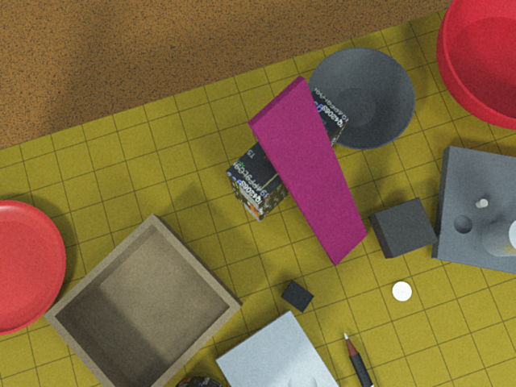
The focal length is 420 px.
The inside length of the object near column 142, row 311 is 12.1 centimeters.
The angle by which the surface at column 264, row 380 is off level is 0 deg.
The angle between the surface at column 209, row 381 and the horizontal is 90 deg.
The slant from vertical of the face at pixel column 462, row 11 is 37 deg.
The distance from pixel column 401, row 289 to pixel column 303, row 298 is 10.1 centimeters.
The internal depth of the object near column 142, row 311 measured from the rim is 3.4 centimeters.
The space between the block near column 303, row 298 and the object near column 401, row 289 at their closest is 8.1 centimeters.
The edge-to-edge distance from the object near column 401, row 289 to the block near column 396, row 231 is 2.6 centimeters.
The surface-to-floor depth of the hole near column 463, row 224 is 0.6 centimeters.
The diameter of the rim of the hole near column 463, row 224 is 1.9 centimeters.
